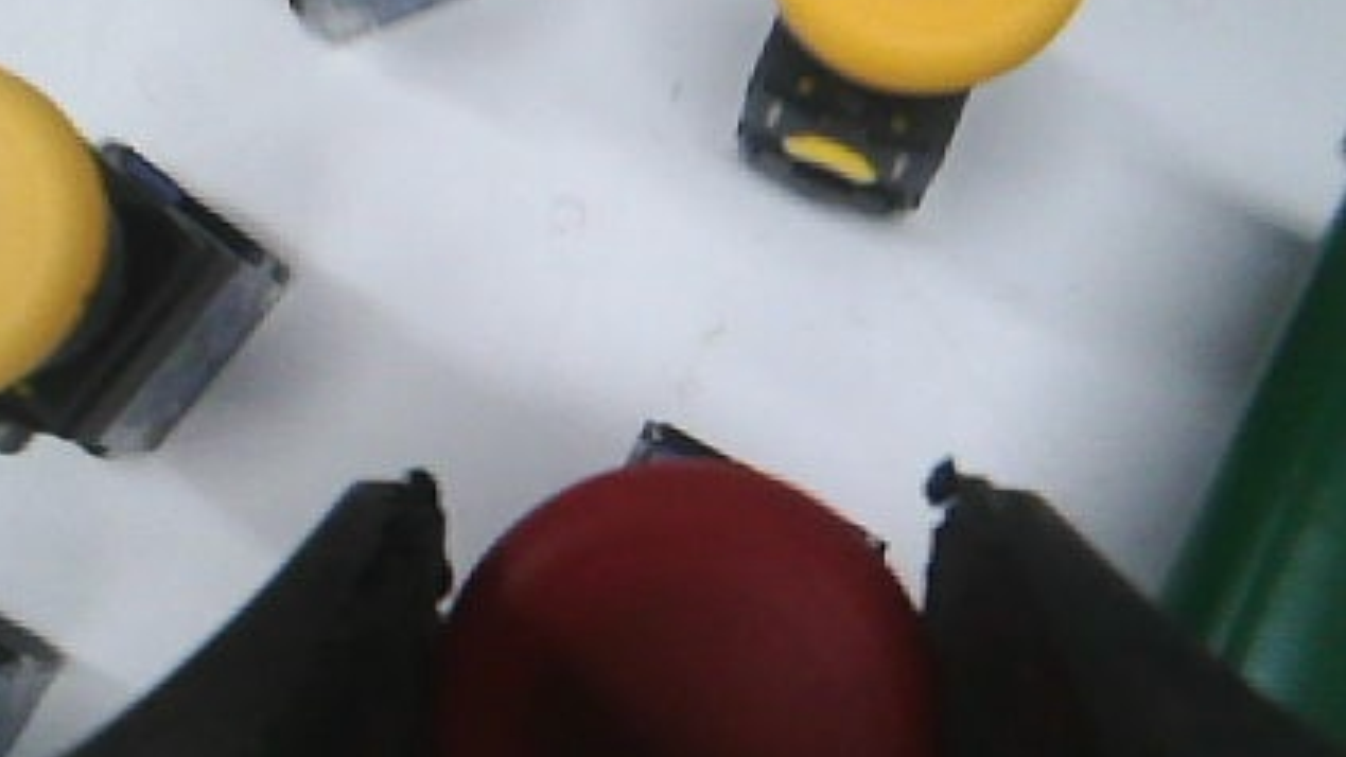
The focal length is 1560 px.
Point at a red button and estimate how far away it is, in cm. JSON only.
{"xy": [682, 733], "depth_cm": 11.1}
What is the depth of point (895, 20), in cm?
17.1
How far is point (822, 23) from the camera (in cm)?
17.2
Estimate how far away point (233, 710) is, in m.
0.086
